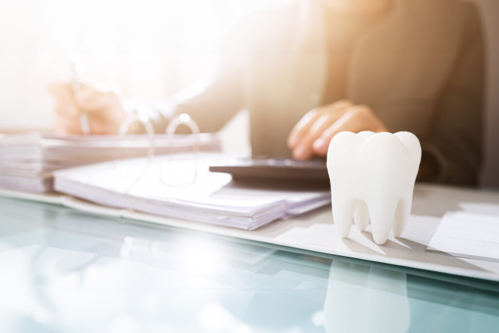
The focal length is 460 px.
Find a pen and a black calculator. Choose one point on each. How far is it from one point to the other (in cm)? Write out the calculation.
Pen: at (78, 89), depth ≈ 67.3 cm
Black calculator: at (276, 170), depth ≈ 45.6 cm
Difference across the image ≈ 30.4 cm
Depth difference = 67.3 - 45.6 = 21.7 cm
Total distance = sqrt(difference across the image^2 + depth difference^2) = sqrt(30.4^2 + 21.7^2) = 37.4 cm
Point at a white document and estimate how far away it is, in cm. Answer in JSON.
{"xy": [185, 190], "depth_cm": 41.2}
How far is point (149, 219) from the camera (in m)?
0.40
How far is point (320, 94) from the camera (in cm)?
100.0
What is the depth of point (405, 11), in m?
0.95
